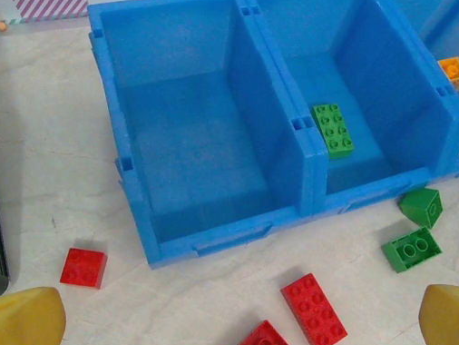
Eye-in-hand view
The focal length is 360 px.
If the wrist camera rolled 180 degrees about its lens axis, on which side of the green brick at (421, 205) would the red lego at (317, 317) appear, right or left?

right

If the camera wanted to lean toward the red lego at (317, 317), which way would it lean, left or right?

right

Suppose the image is a map with north at the bottom. Is the green brick at (421, 205) north of the green lego at (328, 117)?

yes

A hand reaching in from which edge of the photo is more likely to knock the green brick at (421, 205), right or left?

right

Should a rope on the green lego at (328, 117) be pulled rightwards to centre it in the frame?

no

Reading the picture as a north-up map, is the red lego at (317, 317) further south than the green brick at (421, 205)?

yes

